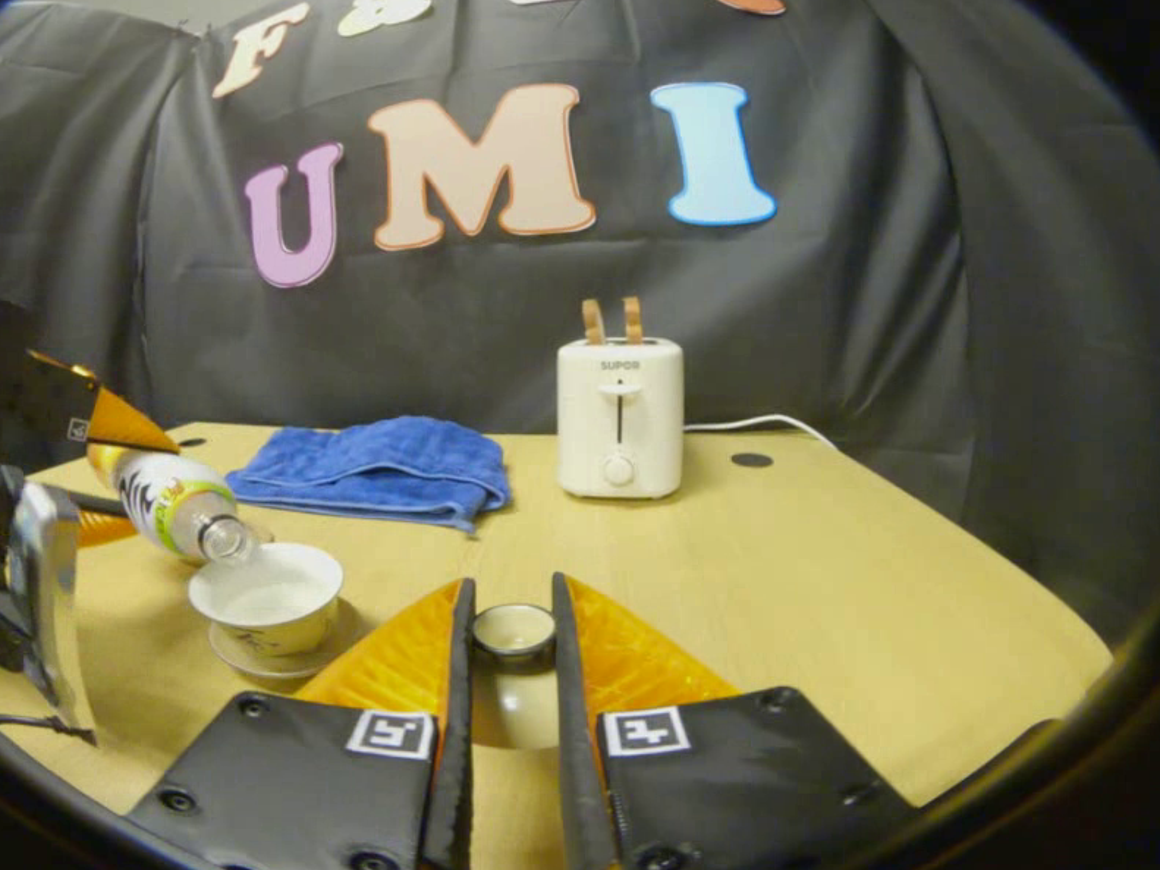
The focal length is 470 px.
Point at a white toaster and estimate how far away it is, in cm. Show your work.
Location: (616, 377)
Opposite edges: (558, 418), (684, 418)
Span in the image = 684 - 558 = 126 px
True span ~ 12.9 cm
Distance = focal length * true span / span in the image = 470 * 12.9 / 126 = 48.1 cm
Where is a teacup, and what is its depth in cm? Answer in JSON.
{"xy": [264, 597], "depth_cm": 19.9}
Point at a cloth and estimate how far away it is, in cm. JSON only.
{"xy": [408, 468], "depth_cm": 47.9}
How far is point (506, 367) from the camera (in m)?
0.826
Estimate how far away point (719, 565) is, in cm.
32.9
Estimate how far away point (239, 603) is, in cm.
19.0
